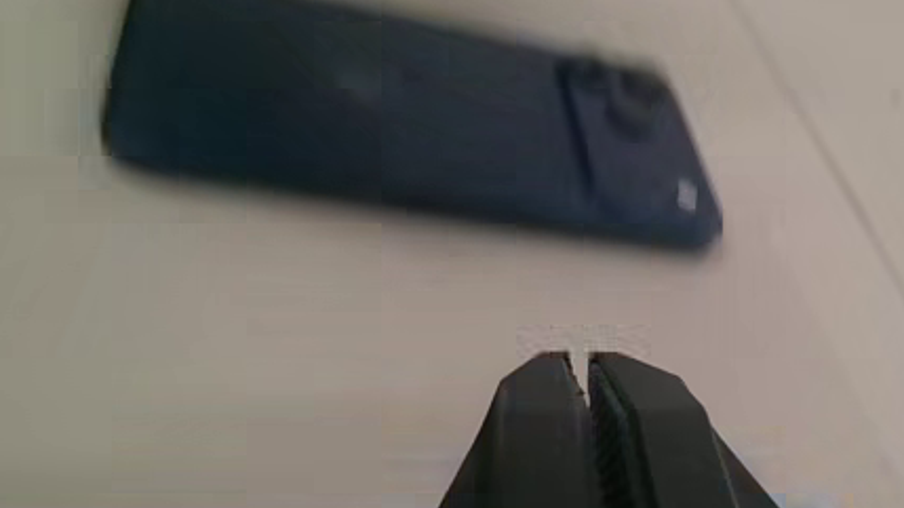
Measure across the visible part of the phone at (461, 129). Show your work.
True size ≈ 16.3 cm
Opposite edges: (116, 61), (707, 179)
Apparent size = √((707 − 116)² + (179 − 61)²) = 603 px
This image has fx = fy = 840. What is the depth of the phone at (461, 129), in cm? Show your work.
Depth = focal length × true size ÷ apparent size = 840 × 16.3 ÷ 603 = 22.7 cm
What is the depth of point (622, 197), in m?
0.231
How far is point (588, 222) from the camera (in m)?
0.223
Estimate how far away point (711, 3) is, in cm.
34.4
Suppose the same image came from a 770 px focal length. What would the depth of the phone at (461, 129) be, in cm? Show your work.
Depth = focal length × true size ÷ apparent size = 770 × 16.3 ÷ 603 = 20.8 cm
